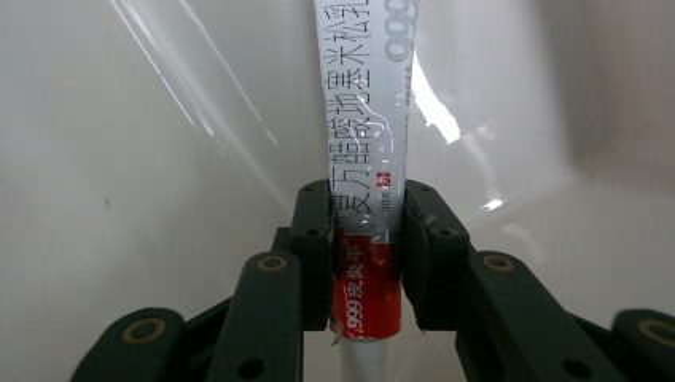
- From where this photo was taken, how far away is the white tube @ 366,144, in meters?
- around 0.087 meters
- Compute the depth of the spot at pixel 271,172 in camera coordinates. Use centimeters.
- around 14.4 centimeters
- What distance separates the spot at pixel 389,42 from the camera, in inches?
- around 3.2 inches
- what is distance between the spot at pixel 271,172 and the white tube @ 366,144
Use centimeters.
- around 6.7 centimeters
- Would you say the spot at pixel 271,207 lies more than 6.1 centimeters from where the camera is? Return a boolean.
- true
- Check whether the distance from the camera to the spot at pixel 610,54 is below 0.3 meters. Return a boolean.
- true
